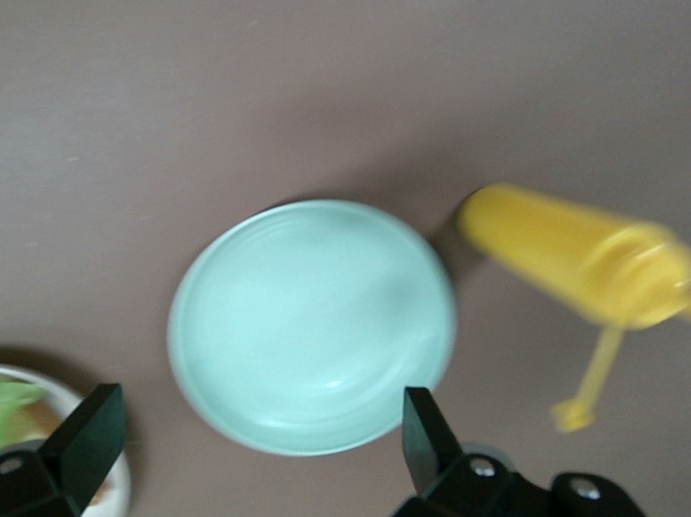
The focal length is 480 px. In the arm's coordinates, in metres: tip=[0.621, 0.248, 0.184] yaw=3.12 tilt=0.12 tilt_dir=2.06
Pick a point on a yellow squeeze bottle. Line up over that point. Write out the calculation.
Yellow squeeze bottle: pixel (621, 270)
Where the gripper would land: (266, 252)
Gap right in the picture ~ 0.157 m
Gap up in the picture ~ 0.025 m, ignoring height (the point only appears below the landing spot because of the viewpoint)
Picture right, in the arm's axes = (cos(yaw), sin(yaw)) = (cos(3.12), sin(3.12)) = (-1.000, 0.022)
Picture up, in the arm's axes = (-sin(yaw), cos(yaw)) = (-0.022, -1.000)
Move = gap right * picture right + gap up * picture up = 0.157 * (-1.000, 0.022) + 0.025 * (-0.022, -1.000) = (-0.158, -0.022) m
New position = tip + move = (0.621, 0.248) + (-0.158, -0.022) = (0.463, 0.226) m
Length of the move = sqrt((-0.158)**2 + (-0.022)**2) = 0.160 m
Lined up already (within 0.02 m)? 0.160 >= 0.02, so no
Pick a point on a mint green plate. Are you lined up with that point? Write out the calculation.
Mint green plate: pixel (314, 310)
Where the gripper would land: (266, 252)
Gap right in the picture ~ 0.034 m
Gap up in the picture ~ -0.048 m
Picture right, in the arm's axes = (cos(yaw), sin(yaw)) = (cos(3.12), sin(3.12)) = (-1.000, 0.022)
Picture up, in the arm's axes = (-sin(yaw), cos(yaw)) = (-0.022, -1.000)
Move = gap right * picture right + gap up * picture up = 0.034 * (-1.000, 0.022) + (-0.048) * (-0.022, -1.000) = (-0.033, 0.049) m
New position = tip + move = (0.621, 0.248) + (-0.033, 0.049) = (0.588, 0.297) m
Length of the move = sqrt((-0.033)**2 + 0.049**2) = 0.059 m
Lined up (within 0.02 m)? 0.059 >= 0.02, so no
